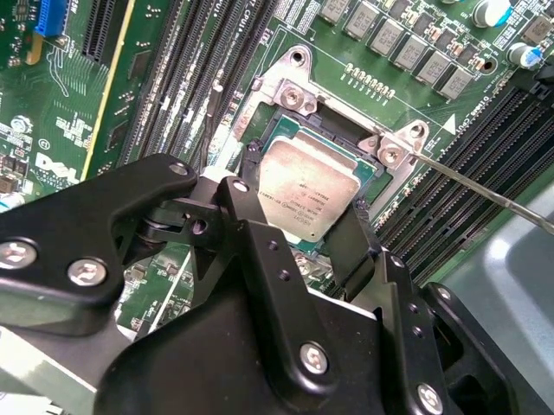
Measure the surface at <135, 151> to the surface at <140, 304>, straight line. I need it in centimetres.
10.2
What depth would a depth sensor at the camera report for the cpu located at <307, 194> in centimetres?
14.9
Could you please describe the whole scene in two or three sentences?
A black robotic gripper reaches over a green circuit board, with its fingers around a square, silver-topped processor. A metal frame and a thin metal rod are near the processor, and rows of long dark slots lie on both sides. A smooth grey surface is visible at the right edge.
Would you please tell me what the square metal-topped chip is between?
It is between the fingers of the black gripper.
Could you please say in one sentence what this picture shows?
The picture shows a black gripper positioned around a processor above a green computer motherboard.
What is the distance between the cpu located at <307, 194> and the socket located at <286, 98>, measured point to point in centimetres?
4.2
